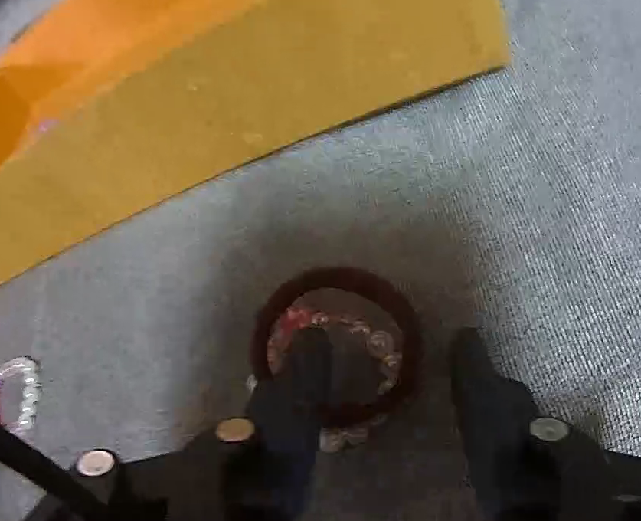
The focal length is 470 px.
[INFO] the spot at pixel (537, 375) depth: 0.111 metres
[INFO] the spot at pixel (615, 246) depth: 0.114 metres
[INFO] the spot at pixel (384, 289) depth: 0.137 metres
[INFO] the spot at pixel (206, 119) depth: 0.159 metres
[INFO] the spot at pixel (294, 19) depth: 0.127 metres
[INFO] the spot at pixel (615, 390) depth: 0.100 metres
